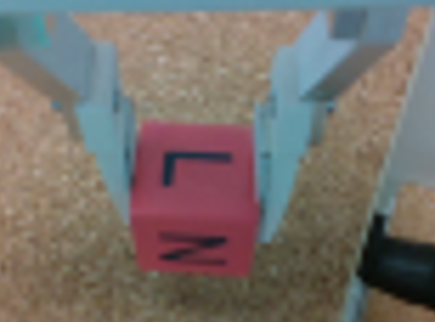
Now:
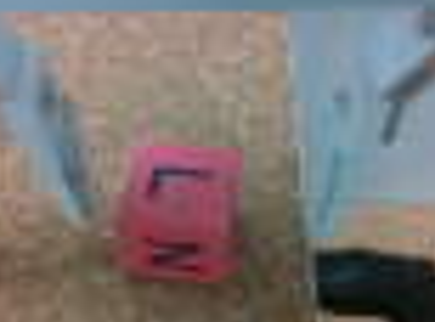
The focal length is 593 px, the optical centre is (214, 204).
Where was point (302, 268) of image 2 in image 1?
[349, 247]
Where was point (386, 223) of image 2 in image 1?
out of view
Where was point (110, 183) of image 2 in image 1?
hidden
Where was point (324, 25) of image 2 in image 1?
out of view
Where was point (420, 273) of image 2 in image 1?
out of view
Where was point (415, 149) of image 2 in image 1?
out of view
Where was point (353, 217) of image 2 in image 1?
out of view
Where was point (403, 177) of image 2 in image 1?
out of view
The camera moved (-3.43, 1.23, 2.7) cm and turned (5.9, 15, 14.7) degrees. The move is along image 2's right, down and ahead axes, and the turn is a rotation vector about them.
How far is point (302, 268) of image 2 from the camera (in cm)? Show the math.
Match in image 1: (349, 247)
Lens distortion: small
Corrected for the turn = (349, 247) rotated by (-5.9, -15, -14.7) degrees = (208, 291)
Parallax in x = 208 − 302 = -94 px
Pixels from centre = 208 − 214 = -6 px
Depth = (focal length × move right − pixels from centre × move ahead) ÷ parallax = (593 × (-3.43) − (-6) × 2.7) ÷ (-94) = (-2033.99 − (-16.2)) ÷ (-94) = -2017.79 ÷ (-94) = 21.5 cm
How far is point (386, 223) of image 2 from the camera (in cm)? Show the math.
Match in image 1: out of view, so can't triangulate
Estimated depth ≈ 50.5 cm
